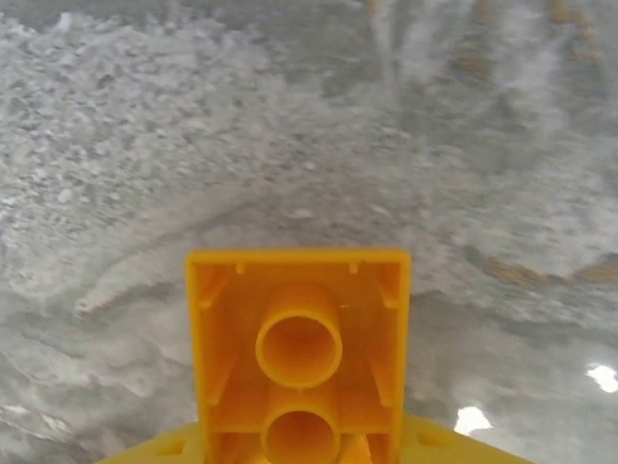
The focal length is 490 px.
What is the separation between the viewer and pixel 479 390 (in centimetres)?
10.0

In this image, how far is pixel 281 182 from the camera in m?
0.10

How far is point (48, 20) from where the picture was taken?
3.73 inches

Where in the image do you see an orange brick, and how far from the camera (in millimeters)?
(297, 386), 74 millimeters

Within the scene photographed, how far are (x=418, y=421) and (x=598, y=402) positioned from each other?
0.04 m

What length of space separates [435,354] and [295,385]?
3.8cm

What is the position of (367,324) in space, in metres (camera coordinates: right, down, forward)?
(0.010, 0.016, 0.083)

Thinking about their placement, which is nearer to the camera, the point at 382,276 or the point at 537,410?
the point at 382,276

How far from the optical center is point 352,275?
3.29 inches

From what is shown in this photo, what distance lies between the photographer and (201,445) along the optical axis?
7.7 cm

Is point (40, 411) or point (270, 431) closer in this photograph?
point (270, 431)

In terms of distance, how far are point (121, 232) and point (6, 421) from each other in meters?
0.05

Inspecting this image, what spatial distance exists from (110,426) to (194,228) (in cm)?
4.9

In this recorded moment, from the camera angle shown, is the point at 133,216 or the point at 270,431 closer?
the point at 270,431

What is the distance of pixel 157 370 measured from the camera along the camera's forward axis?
4.06 inches

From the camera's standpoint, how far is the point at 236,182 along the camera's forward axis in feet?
0.32

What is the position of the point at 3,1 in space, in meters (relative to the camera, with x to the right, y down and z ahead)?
(-0.059, -0.044, 0.095)

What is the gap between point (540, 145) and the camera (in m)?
0.09
